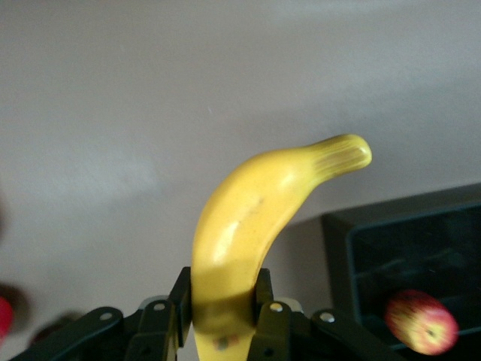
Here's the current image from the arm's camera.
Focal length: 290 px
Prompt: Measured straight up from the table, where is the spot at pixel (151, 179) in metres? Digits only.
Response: 0.000

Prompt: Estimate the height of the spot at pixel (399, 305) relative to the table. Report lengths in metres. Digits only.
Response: 0.036

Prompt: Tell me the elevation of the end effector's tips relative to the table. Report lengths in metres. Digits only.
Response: 0.222

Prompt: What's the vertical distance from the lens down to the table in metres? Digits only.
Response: 0.378

